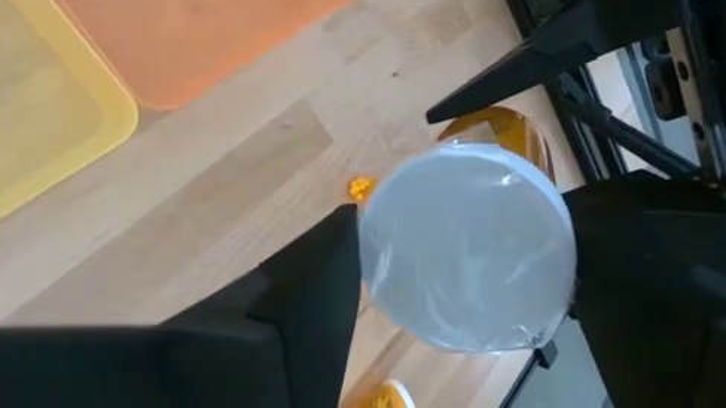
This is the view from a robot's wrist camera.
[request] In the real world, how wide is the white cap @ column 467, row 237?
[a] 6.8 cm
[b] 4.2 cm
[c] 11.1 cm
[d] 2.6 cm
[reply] [b]
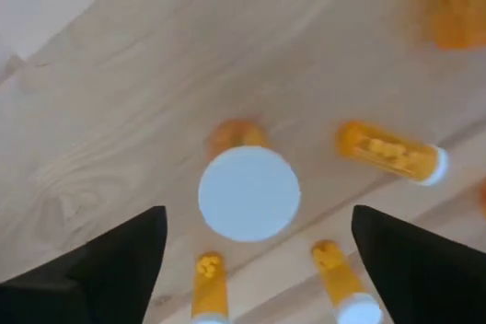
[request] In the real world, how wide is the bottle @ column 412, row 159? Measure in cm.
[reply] 2.3 cm
